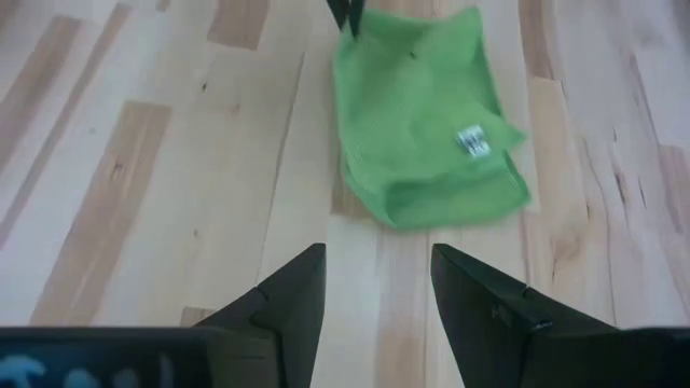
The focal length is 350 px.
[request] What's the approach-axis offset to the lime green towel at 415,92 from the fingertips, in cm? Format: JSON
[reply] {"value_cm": 20.4}
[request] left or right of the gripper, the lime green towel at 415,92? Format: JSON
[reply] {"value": "right"}
